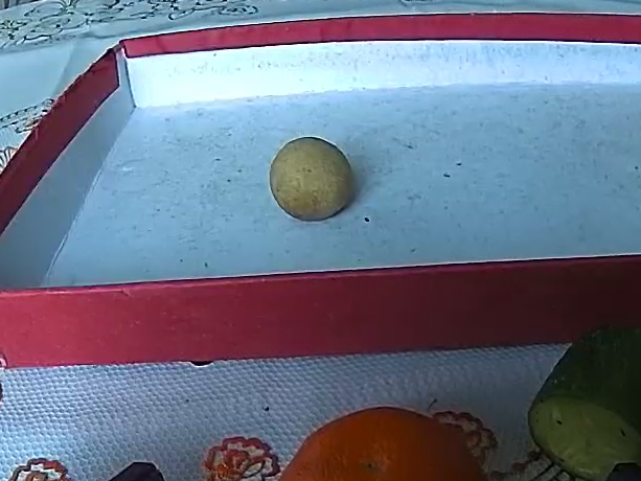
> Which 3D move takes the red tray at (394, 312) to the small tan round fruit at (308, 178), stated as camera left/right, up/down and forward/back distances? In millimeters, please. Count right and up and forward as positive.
(-27, 42, 54)
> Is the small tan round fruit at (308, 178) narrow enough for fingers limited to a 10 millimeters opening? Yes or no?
no
